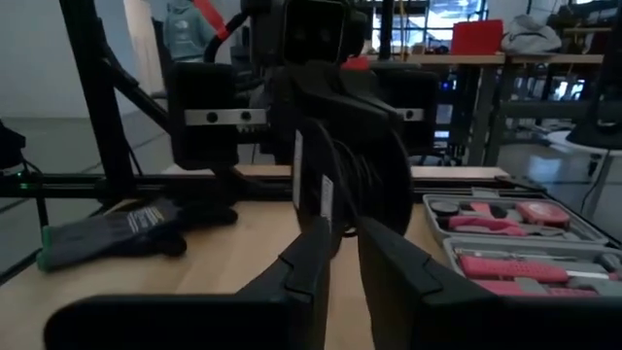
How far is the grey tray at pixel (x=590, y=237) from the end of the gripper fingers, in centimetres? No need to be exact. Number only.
45
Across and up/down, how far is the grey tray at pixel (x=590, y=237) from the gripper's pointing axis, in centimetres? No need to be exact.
34 to the right and 16 down
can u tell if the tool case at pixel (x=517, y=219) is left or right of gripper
right
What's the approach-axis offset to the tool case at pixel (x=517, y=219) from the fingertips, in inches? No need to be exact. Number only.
12
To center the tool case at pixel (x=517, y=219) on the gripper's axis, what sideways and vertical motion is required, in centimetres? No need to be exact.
28 to the right and 16 down
